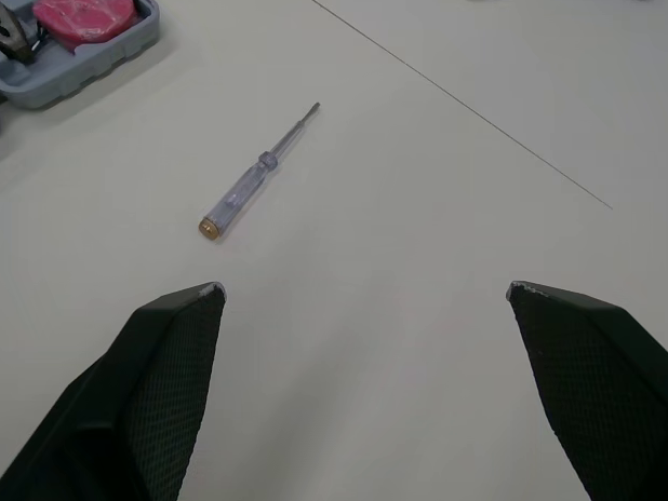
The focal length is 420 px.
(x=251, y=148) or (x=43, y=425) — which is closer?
(x=43, y=425)

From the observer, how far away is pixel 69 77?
26.2 cm

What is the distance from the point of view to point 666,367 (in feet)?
0.200

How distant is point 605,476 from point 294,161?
25.2cm

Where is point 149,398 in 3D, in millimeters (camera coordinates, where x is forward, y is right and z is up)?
(61, -27, -22)

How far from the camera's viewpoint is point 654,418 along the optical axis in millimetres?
58

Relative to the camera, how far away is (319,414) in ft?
0.720

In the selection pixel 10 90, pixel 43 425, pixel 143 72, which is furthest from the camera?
pixel 143 72

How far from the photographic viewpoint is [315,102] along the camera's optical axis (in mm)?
312

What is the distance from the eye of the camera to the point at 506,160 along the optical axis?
328mm

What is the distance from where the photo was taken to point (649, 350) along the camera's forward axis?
0.064 metres

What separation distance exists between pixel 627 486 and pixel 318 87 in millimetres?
305

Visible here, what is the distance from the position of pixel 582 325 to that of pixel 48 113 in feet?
1.022

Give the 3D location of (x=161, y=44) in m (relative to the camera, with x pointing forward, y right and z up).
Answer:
(0.303, -0.124, 0.148)

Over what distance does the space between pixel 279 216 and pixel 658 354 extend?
22.7 centimetres

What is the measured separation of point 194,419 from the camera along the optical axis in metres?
0.079

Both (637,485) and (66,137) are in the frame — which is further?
(66,137)

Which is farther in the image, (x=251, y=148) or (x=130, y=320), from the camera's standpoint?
(x=251, y=148)

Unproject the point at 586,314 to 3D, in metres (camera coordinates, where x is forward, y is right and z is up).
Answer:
(0.072, 0.044, -0.011)

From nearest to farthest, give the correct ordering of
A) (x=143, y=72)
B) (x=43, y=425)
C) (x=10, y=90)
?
(x=43, y=425) → (x=10, y=90) → (x=143, y=72)

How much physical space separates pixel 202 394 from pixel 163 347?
0.024m

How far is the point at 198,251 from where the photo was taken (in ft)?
0.831

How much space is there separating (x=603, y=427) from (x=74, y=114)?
31.3 cm
